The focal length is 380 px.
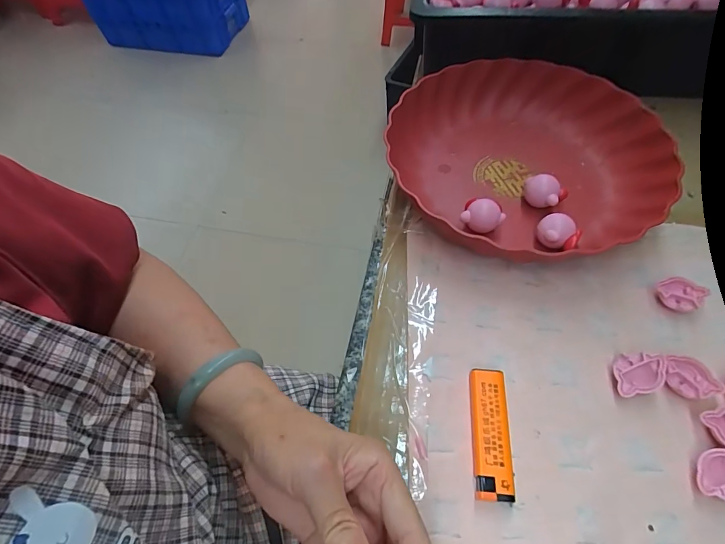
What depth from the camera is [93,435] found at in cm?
17.4

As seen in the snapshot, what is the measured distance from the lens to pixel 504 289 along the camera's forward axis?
1.033 ft

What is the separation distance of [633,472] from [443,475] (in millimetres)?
121

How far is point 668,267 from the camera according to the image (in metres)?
0.326

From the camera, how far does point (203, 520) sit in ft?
0.733

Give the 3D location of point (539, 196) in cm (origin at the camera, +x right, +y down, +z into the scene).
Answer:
(16.1, -6.9, 34.6)

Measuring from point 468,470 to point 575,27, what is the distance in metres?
0.446

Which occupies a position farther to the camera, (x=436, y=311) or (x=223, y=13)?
(x=223, y=13)

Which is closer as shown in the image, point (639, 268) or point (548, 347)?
point (548, 347)

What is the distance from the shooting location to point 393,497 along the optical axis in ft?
0.654

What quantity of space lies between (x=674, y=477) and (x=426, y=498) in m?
0.156

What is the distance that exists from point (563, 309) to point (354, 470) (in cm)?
20.8

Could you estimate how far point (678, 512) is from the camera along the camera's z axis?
0.229m

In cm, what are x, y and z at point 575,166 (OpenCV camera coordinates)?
(22.0, -10.9, 39.4)

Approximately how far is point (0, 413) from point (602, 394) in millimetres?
335

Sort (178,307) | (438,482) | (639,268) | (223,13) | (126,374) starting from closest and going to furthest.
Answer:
(126,374), (438,482), (178,307), (639,268), (223,13)

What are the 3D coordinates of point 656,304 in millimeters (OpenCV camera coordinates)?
(238, 26, 308)

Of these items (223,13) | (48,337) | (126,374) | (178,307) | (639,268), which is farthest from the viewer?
(223,13)

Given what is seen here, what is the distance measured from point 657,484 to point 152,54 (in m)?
2.792

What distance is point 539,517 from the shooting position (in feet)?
0.762

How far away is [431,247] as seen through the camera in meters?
0.341

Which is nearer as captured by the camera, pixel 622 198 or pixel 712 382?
pixel 712 382

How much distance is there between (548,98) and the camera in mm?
420
